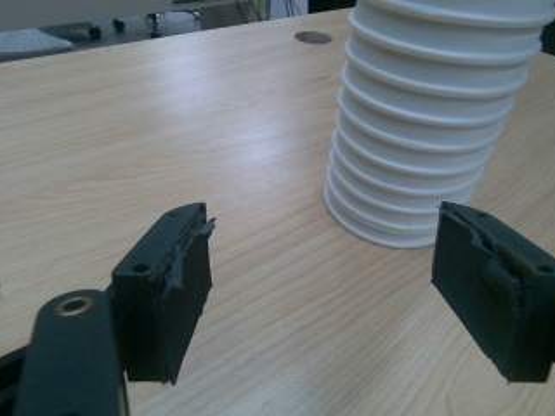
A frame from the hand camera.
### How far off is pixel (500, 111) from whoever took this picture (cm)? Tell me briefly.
It's about 17.4 cm away.

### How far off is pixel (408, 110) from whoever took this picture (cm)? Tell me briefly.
It's about 16.8 cm away.

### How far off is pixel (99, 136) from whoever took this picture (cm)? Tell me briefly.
It's about 29.6 cm away.

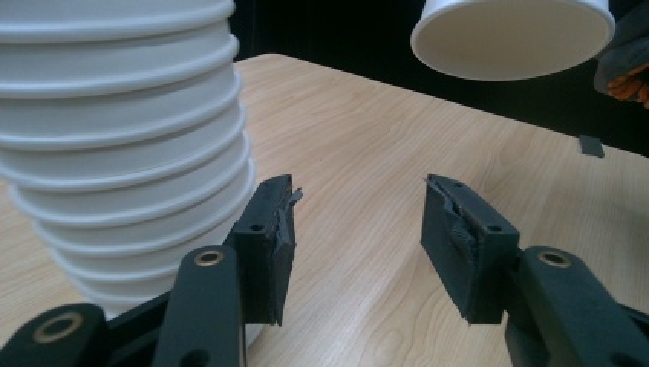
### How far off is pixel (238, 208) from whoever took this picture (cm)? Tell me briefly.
It's about 13.0 cm away.

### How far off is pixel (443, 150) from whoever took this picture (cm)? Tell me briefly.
It's about 36.2 cm away.

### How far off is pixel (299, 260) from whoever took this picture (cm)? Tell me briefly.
It's about 23.6 cm away.

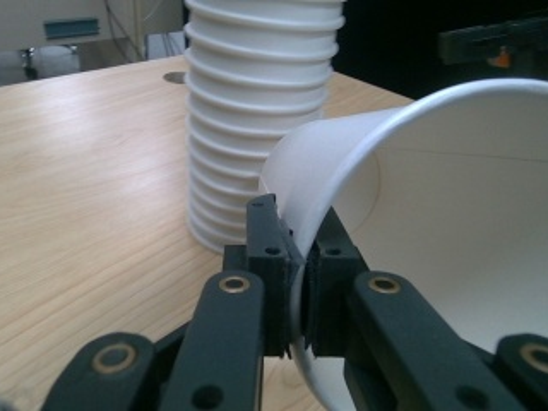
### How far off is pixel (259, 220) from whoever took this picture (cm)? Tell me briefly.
It's about 9.6 cm away.

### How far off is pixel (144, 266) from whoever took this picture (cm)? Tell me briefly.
It's about 24.5 cm away.

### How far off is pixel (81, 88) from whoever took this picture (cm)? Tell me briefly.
It's about 45.3 cm away.

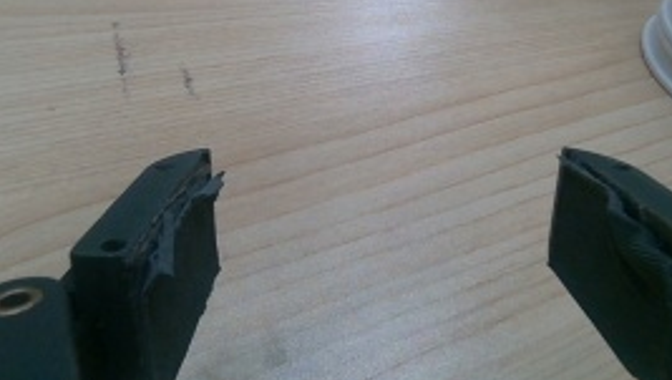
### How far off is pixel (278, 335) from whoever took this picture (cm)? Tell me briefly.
It's about 14.2 cm away.

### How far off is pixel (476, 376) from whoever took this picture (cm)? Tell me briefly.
It's about 14.2 cm away.

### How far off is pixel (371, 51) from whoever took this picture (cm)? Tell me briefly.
It's about 21.1 cm away.

